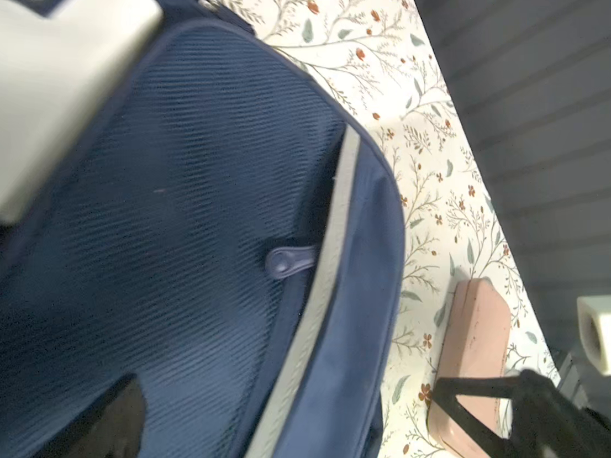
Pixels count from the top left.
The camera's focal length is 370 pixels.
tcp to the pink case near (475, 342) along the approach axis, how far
21.2 cm
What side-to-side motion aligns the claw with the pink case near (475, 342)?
16.0 cm to the right
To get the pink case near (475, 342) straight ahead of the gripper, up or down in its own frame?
down
